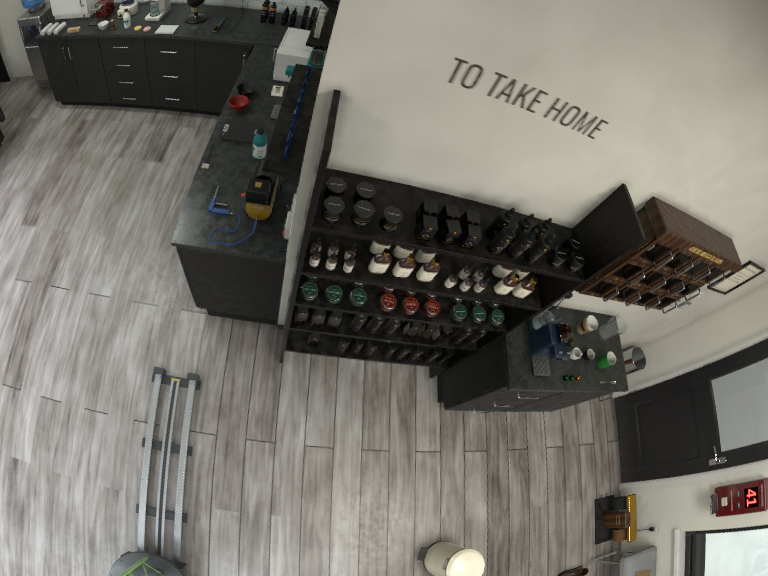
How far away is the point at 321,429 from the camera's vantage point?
2320 millimetres

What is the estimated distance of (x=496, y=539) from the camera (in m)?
2.280

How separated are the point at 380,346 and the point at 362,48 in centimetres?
178.0

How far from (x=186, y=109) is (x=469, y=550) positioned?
404.1 centimetres

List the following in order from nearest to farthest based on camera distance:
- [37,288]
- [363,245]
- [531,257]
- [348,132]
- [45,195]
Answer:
[348,132]
[531,257]
[363,245]
[37,288]
[45,195]

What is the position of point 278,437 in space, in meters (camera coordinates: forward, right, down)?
(2.221, -0.638, 0.905)

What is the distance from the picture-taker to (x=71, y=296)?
7.004ft

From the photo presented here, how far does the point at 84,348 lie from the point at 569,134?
9.277ft

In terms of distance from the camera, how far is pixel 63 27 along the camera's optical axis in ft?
6.630

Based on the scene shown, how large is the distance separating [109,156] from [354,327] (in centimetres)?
265.2

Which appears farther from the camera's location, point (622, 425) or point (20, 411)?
point (622, 425)

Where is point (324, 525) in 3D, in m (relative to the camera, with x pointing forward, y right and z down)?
(2.060, -0.356, 1.423)

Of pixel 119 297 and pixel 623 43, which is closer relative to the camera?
pixel 623 43

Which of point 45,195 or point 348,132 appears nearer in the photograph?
point 348,132

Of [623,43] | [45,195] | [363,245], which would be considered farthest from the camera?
[45,195]

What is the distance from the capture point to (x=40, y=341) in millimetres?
1936

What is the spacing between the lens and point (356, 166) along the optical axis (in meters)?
1.214

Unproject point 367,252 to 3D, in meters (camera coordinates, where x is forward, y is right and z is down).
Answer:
(1.459, -0.061, -0.131)

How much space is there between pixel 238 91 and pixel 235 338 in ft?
5.097

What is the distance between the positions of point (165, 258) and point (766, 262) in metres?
3.912

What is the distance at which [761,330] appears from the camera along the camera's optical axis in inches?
69.81

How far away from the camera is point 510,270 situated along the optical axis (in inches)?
59.96

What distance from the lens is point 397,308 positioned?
1716 mm
